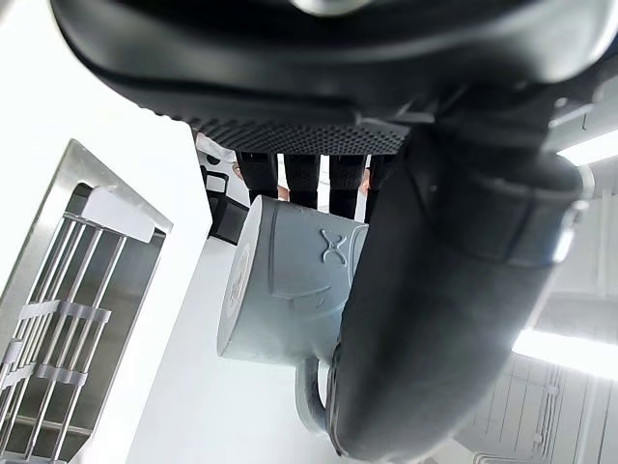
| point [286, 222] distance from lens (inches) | 4.5 |
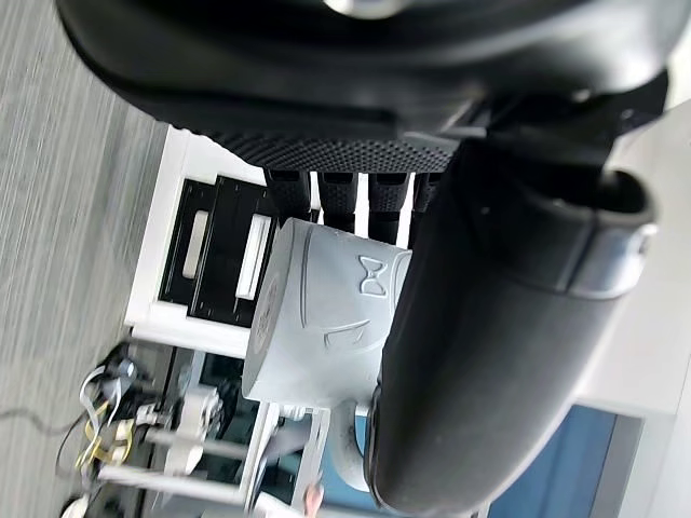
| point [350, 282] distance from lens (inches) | 4.3 |
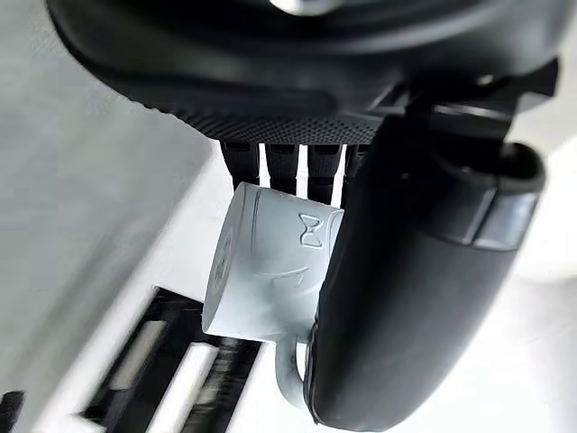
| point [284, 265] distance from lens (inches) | 4.0 |
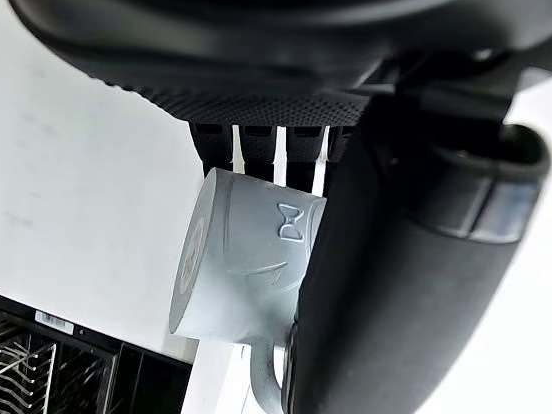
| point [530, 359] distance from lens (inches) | 16.7 |
